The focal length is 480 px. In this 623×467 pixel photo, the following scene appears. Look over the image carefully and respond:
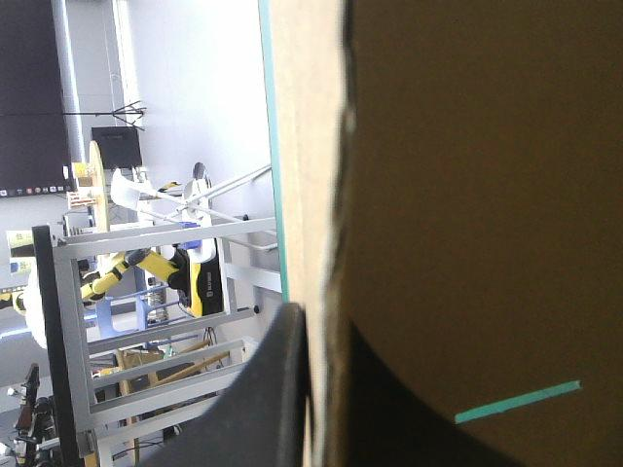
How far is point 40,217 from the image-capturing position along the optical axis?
4098 mm

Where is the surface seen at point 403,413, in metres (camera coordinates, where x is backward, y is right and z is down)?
(-0.070, 0.014, 0.030)

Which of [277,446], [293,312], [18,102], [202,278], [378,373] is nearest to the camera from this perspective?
[277,446]

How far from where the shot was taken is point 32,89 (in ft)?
13.310

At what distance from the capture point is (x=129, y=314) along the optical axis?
3621 mm

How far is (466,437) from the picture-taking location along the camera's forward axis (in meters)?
0.063

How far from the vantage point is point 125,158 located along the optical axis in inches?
174.45

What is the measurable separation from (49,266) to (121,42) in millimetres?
3952

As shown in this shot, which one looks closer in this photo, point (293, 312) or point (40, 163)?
point (293, 312)

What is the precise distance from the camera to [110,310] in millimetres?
3546

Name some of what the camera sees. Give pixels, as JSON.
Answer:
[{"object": "wall", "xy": [467, 195]}]

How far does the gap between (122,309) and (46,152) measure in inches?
62.04

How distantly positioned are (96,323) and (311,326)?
3761mm

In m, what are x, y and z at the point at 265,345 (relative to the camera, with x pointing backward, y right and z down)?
(-0.093, -0.008, 0.026)

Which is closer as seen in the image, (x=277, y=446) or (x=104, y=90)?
(x=277, y=446)

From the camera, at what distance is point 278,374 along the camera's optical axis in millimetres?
83

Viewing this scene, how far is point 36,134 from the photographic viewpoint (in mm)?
4071

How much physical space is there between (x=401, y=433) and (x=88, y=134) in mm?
4694
